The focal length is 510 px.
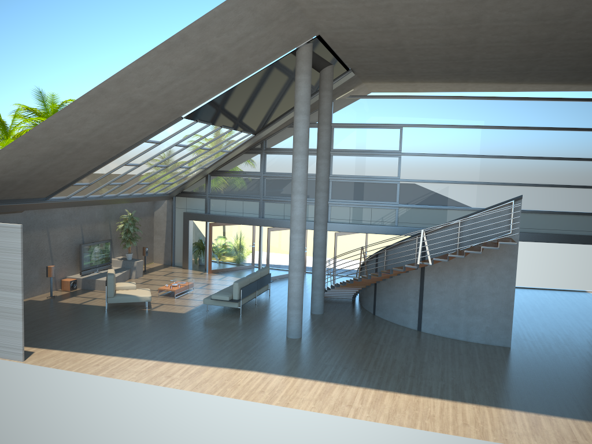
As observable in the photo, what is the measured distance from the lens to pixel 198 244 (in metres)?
21.4

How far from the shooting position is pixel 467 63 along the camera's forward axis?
46.0ft

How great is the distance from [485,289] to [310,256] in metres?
13.2

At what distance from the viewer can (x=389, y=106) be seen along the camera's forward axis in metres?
17.5

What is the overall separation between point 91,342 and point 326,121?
8140 millimetres

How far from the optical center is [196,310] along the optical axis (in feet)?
47.7

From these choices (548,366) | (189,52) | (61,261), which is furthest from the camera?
(61,261)

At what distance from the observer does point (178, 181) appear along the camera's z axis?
1898 cm

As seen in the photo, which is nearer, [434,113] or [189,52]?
[189,52]

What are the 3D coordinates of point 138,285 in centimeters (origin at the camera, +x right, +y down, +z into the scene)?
(-535, 215, 1740)

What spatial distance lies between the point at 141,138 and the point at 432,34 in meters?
7.38

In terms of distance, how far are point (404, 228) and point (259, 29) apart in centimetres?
955

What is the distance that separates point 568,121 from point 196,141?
39.4 feet

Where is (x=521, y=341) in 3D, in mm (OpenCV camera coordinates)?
(5610, 2967, 12741)

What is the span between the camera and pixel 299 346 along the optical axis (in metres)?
11.8

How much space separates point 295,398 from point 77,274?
10997mm

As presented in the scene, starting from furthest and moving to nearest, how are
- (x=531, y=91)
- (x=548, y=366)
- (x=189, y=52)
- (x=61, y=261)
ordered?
(x=531, y=91) > (x=61, y=261) > (x=548, y=366) > (x=189, y=52)

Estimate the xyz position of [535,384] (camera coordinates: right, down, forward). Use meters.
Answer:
(4.69, 3.18, 10.07)

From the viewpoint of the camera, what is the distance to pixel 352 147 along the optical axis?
58.8 feet

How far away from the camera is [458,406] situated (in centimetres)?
894

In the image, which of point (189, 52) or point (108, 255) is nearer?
point (189, 52)

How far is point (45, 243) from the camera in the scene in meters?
15.7

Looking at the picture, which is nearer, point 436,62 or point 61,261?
point 436,62
